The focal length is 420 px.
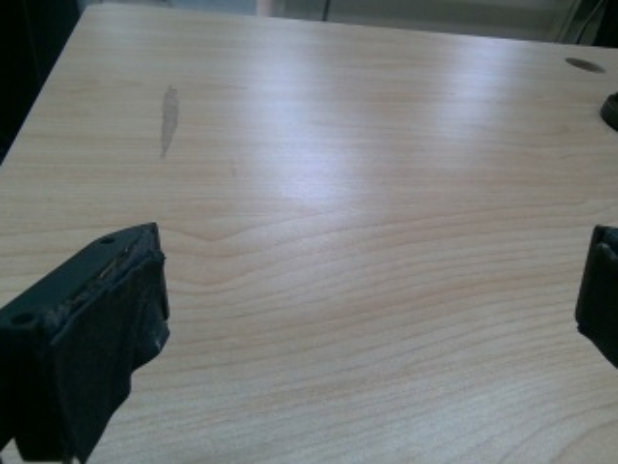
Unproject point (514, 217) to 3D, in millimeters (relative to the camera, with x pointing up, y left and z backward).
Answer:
(8, -112, -223)

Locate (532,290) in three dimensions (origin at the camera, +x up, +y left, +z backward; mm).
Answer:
(-26, -99, -180)

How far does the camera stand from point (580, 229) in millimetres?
222

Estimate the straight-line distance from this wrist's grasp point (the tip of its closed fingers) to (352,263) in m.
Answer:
0.071

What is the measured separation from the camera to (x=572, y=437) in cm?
13.0

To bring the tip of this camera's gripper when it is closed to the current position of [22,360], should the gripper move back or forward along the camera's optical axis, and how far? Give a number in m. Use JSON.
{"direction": "back", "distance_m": 0.054}

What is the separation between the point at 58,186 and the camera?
19.8cm

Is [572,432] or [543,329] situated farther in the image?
[543,329]

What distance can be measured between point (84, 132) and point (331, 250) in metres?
0.156

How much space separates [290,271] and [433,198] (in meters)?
0.100

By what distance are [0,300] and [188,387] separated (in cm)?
7.5

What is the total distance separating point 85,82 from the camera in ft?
0.927

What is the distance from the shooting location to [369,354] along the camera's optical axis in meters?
0.146

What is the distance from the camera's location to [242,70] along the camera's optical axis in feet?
1.094

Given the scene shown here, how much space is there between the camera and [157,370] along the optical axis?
0.134 metres

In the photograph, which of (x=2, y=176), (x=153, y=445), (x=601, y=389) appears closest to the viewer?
(x=153, y=445)

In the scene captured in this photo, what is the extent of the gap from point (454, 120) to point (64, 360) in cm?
30.7

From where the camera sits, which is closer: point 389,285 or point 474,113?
point 389,285

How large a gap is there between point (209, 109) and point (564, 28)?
1927 mm

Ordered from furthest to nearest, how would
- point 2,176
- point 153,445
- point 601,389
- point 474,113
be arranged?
point 474,113 > point 2,176 > point 601,389 > point 153,445

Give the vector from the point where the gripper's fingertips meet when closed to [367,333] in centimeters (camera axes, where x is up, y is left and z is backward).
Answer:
(-3.5, -0.7, -4.2)

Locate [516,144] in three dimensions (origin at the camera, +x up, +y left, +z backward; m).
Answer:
(0.064, -0.150, -0.295)

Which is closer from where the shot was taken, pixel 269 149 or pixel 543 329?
pixel 543 329

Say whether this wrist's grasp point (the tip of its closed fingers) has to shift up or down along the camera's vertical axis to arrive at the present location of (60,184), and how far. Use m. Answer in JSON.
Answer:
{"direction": "up", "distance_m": 0.024}

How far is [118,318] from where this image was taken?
0.073 meters

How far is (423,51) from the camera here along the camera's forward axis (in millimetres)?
443

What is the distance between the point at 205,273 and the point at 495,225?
0.147m
